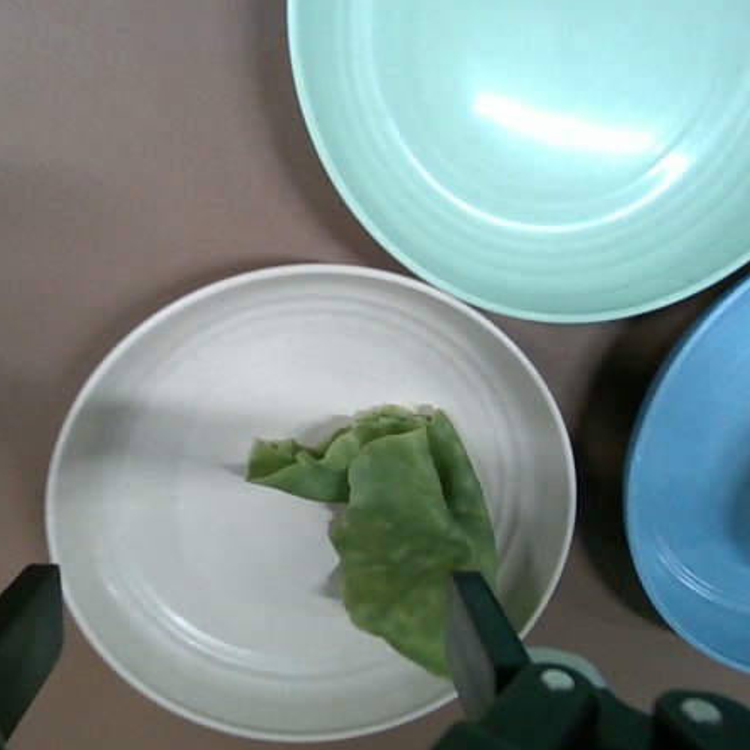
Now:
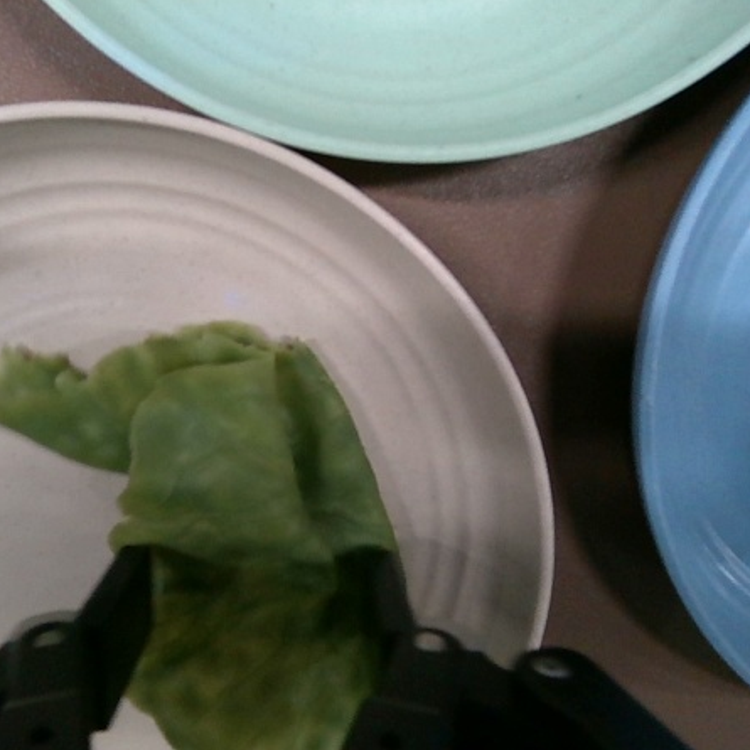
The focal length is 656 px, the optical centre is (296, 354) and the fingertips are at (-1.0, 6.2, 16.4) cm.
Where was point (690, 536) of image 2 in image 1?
[645, 536]
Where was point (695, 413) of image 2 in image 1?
[659, 465]
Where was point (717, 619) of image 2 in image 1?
[653, 583]
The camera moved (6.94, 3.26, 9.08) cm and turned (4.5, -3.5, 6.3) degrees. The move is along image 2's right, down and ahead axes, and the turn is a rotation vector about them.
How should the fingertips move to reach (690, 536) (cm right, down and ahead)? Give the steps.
Same point in image 1: (645, 536)
Lens distortion: small
With the camera's turn undone = (645, 536) rotated by (-4.5, 3.5, -6.3) degrees = (729, 556)
Parallax in x = 729 - 690 = 39 px
Pixels from centre = 729 - 296 = 433 px
Depth = (focal length * move right - pixels from centre * move ahead) / parallax = (656 * 6.94 - 433 * 9.08) / 39 = (4552.64 - 3931.64) / 39 = 621 / 39 = 15.9 cm
Right of the camera ~ 9.7 cm
Down from the camera ~ 4.5 cm
From the fingertips = (right, down, depth) - fingertips = (9.7, 4.5, 15.9) - (-1.0, 6.2, 16.4) = (10.7, -1.7, -0.5) cm
If I closed now, would that point be between the fingertips? no
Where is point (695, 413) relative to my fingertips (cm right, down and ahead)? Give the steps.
Same point in image 1: (659, 465)
Lens distortion: small
With the camera's turn undone = (659, 465) rotated by (-4.5, 3.5, -6.3) degrees = (733, 479)
Parallax in y = 479 - 413 = 66 px
Pixels from centre = 479 - 354 = 125 px
Depth = (focal length * move down - pixels from centre * move ahead) / parallax = (656 * 3.26 - 125 * 9.08) / 66 = (2138.56 - 1135) / 66 = 1003.56 / 66 = 15.2 cm
Right of the camera = (x - centre x) * depth / focal length = (695 - 296) * 15.2 / 656 = 9.2 cm
Down from the camera = (y - centre y) * depth / focal length = (413 - 354) * 15.2 / 656 = 1.4 cm
From the fingertips = (right, down, depth) - fingertips = (9.2, 1.4, 15.2) - (-1.0, 6.2, 16.4) = (10.2, -4.8, -1.2) cm
If I closed now, would that point be between the fingertips? no
